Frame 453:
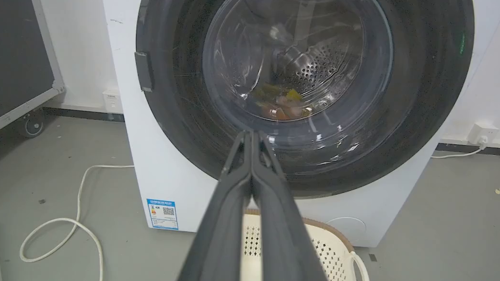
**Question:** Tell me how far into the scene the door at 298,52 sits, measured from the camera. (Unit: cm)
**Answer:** 39.6 centimetres

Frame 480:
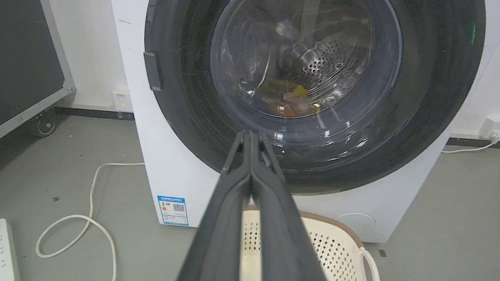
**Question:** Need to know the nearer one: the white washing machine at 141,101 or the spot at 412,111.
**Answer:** the spot at 412,111

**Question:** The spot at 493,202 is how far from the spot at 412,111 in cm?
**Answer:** 78.0 centimetres

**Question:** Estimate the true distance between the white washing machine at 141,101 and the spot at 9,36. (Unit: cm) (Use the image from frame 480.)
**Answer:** 72.8 centimetres

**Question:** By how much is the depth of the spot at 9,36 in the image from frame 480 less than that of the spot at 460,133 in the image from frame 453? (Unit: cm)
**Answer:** 29.3 centimetres

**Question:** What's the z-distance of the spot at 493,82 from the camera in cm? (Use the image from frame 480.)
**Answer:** 87.6 centimetres

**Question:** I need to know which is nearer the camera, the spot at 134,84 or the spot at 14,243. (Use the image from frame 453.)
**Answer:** the spot at 134,84

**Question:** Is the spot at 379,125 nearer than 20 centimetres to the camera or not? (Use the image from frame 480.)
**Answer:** no

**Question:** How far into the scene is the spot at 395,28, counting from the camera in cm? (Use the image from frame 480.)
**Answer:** 33.3 centimetres

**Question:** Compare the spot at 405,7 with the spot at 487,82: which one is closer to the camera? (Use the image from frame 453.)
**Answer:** the spot at 405,7

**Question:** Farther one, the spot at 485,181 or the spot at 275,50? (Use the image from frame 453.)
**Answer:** the spot at 485,181

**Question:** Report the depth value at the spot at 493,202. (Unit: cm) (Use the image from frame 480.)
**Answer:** 78.3 centimetres

